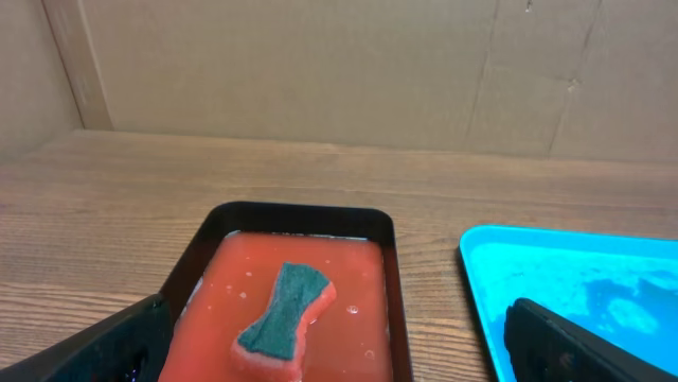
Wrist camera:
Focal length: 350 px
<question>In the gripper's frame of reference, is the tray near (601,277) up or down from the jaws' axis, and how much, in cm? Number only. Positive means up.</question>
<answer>-15.4</answer>
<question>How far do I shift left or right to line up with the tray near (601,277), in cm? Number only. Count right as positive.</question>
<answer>26.1</answer>
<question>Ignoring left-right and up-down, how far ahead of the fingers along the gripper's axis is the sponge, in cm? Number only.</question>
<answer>9.3</answer>
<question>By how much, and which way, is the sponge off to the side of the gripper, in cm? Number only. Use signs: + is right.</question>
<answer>-4.8</answer>
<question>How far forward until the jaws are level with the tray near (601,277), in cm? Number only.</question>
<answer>19.8</answer>
